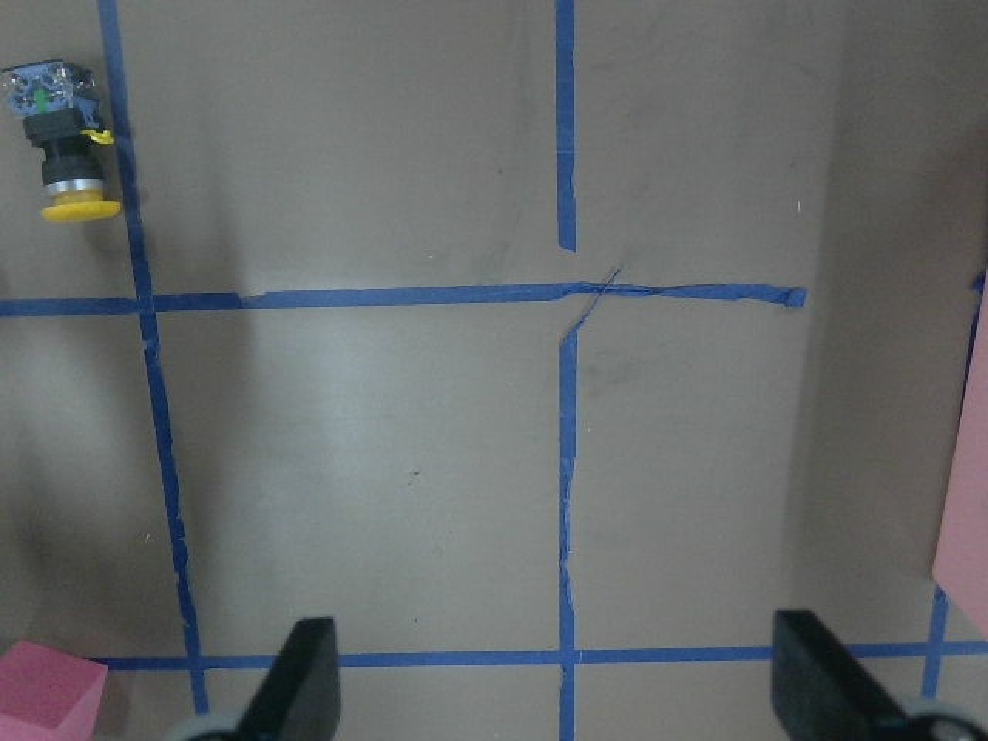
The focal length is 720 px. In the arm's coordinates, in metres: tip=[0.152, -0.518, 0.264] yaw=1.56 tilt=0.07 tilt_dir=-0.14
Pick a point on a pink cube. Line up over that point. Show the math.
Pink cube: at (50, 687)
Going straight down, the gripper lands at: (524, 396)
Offset right in the picture ≈ -0.290 m
Offset up in the picture ≈ -0.171 m
Picture right, in the arm's axes = (cos(yaw), sin(yaw)) = (cos(1.56), sin(1.56)) = (0.011, 1.000)
Picture up, in the arm's axes = (-sin(yaw), cos(yaw)) = (-1.000, 0.011)
Move = offset right × picture right + offset up × picture up = -0.290 × (0.011, 1.000) + (-0.171) × (-1.000, 0.011) = (0.168, -0.292) m
New position = tip + move = (0.152, -0.518) + (0.168, -0.292) = (0.320, -0.810) m
Distance to move = √(0.168² + (-0.292)²) = 0.337 m
Lined up before the move (within 0.02 m)? 0.337 ≥ 0.02, so no
